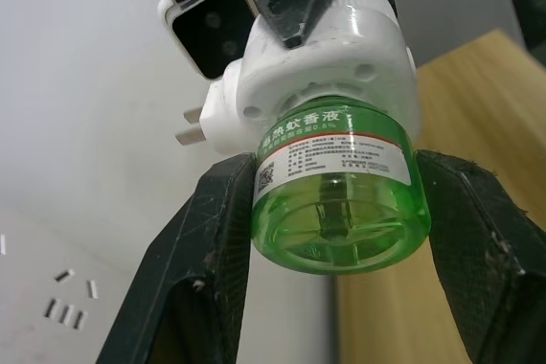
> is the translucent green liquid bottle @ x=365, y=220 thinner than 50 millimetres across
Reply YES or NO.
YES
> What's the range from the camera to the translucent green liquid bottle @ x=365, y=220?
7.9 centimetres
